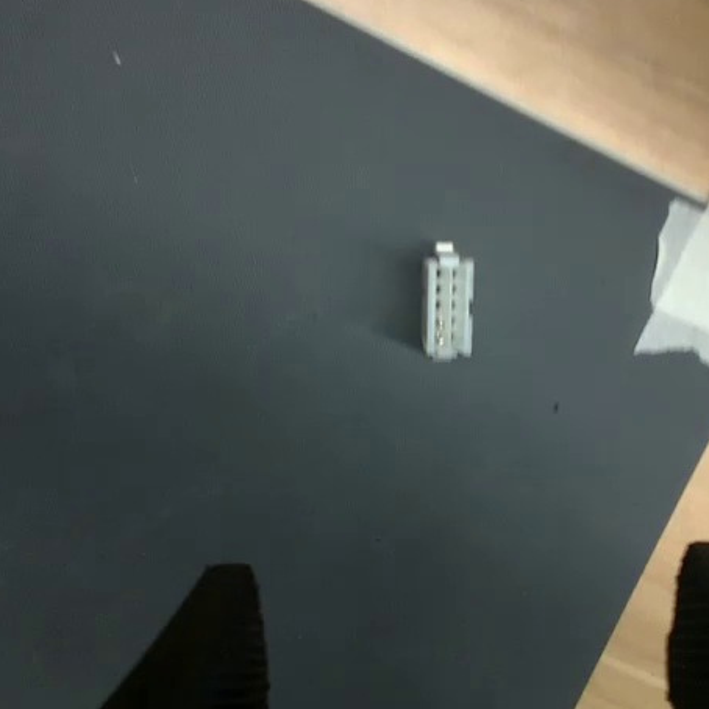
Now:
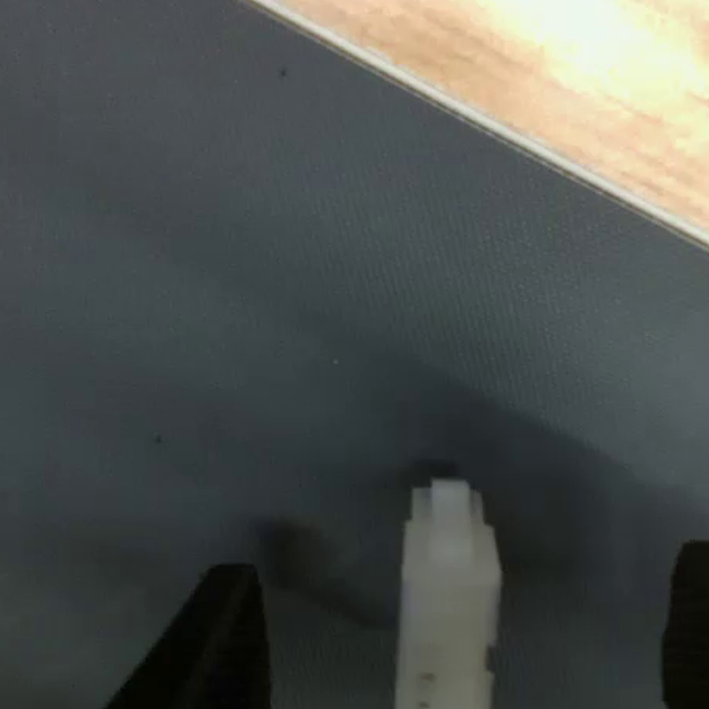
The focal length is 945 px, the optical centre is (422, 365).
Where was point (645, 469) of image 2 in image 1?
[512, 246]
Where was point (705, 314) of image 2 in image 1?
[531, 166]
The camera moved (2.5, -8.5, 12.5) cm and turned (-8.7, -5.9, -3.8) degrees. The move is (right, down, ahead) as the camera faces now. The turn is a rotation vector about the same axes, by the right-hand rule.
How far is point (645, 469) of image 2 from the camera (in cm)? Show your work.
Same point in image 1: (512, 246)
Lens distortion: small
With the camera's turn undone = (512, 246) rotated by (8.7, 5.9, 3.8) degrees = (629, 103)
Disparity in y = 103 - 469 = -366 px
Pixels from centre = 103 - 365 = -262 px
Depth = (focal length * move down - pixels from centre * move ahead) / disparity = (945 * (-8.5) - (-262) * 12.5) / (-366) = (-8032.5 - (-3275)) / (-366) = -4757.5 / (-366) = 13.0 cm
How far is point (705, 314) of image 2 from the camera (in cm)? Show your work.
Same point in image 1: (531, 166)
Lens distortion: small
With the camera's turn undone = (531, 166) rotated by (8.7, 5.9, 3.8) degrees = (657, 16)
Disparity in y = 16 - 314 = -298 px
Pixels from centre = 16 - 365 = -349 px
Depth = (focal length * move down - pixels from centre * move ahead) / disparity = (945 * (-8.5) - (-349) * 12.5) / (-298) = (-8032.5 - (-4362.5)) / (-298) = -3670 / (-298) = 12.3 cm
